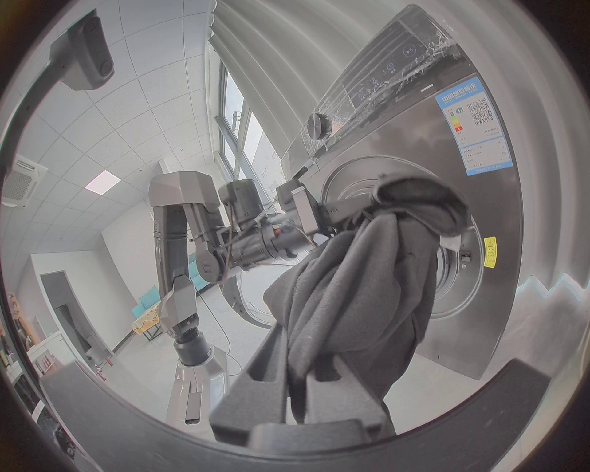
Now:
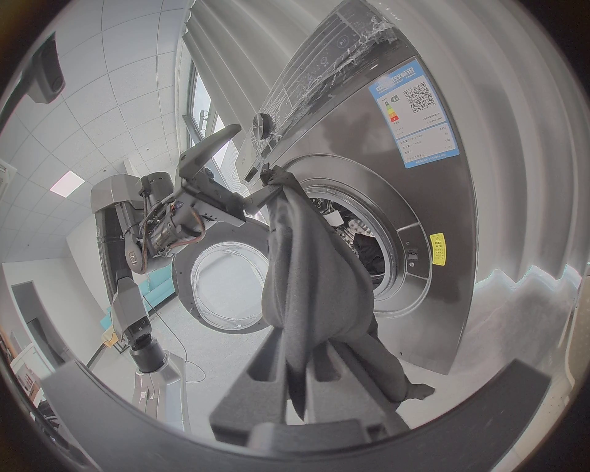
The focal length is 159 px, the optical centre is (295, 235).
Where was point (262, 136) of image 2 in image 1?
[318, 136]
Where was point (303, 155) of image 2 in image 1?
[363, 156]
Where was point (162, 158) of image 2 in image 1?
[196, 158]
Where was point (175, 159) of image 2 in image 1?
[209, 159]
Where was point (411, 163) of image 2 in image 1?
[472, 171]
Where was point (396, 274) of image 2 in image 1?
[447, 275]
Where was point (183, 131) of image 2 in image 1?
[216, 131]
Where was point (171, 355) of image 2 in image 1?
[214, 349]
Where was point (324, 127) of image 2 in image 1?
[389, 130]
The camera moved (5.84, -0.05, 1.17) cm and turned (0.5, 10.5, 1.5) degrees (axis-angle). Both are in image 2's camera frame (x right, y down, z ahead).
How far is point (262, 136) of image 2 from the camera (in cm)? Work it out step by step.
Match in image 1: (318, 136)
Lens distortion: too large to triangulate
Estimated depth ≈ 30.2 cm
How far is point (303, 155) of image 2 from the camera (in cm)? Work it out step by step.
Match in image 1: (363, 156)
Lens distortion: too large to triangulate
Estimated depth ≈ 28.0 cm
